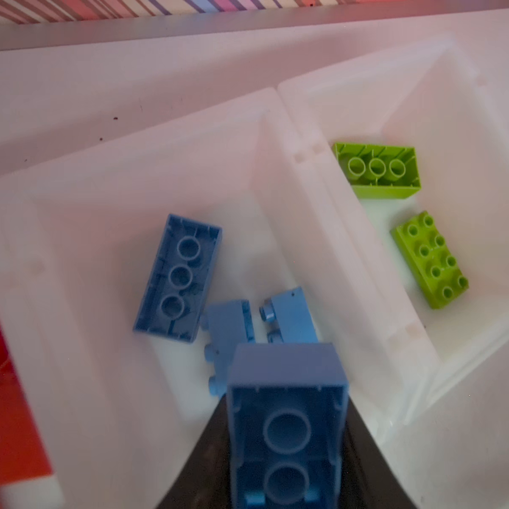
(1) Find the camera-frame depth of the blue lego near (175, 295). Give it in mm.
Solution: 159 mm
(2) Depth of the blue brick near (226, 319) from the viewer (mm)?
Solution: 152 mm
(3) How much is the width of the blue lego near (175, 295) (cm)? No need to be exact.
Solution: 3 cm
